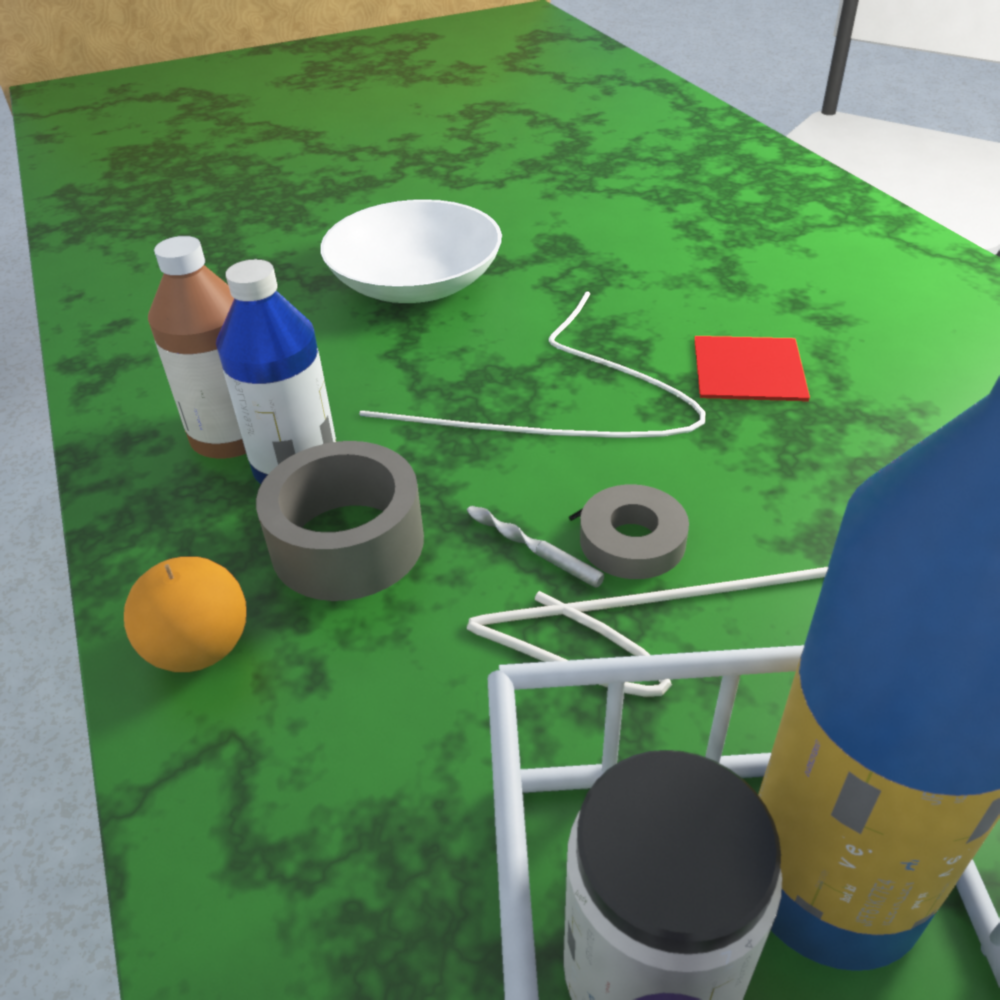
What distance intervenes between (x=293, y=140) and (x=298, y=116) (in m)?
0.081

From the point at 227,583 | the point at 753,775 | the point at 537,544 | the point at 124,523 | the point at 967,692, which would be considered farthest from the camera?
the point at 124,523

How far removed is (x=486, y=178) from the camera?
1064 mm

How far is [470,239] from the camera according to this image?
91.3cm

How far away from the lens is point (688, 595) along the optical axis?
1.926 ft

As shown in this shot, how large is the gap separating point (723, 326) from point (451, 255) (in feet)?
0.918

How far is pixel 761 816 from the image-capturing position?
1.133ft

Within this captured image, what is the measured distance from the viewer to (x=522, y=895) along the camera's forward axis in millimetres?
348

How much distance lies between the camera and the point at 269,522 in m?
0.585

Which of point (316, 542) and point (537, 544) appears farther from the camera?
point (537, 544)

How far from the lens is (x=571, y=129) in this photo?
1.162 metres

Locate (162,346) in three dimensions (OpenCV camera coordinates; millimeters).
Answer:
(-237, -108, 648)

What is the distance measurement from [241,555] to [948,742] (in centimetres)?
46.4

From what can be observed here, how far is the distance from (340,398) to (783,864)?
1.646 feet

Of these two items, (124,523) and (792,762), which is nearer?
(792,762)

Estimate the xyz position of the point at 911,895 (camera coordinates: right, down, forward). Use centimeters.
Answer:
(16.5, 15.9, 37.1)

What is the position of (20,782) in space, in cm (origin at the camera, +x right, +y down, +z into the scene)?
(-67.5, 39.7, 130.1)

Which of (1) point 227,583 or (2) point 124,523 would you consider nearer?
(1) point 227,583

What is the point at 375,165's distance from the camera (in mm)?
1101

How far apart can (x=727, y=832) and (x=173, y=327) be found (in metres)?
0.488

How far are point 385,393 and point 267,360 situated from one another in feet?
0.559

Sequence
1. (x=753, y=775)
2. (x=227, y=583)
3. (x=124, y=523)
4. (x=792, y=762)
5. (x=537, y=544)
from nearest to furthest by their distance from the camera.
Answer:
(x=792, y=762) < (x=753, y=775) < (x=227, y=583) < (x=537, y=544) < (x=124, y=523)

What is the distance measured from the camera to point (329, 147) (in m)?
1.145
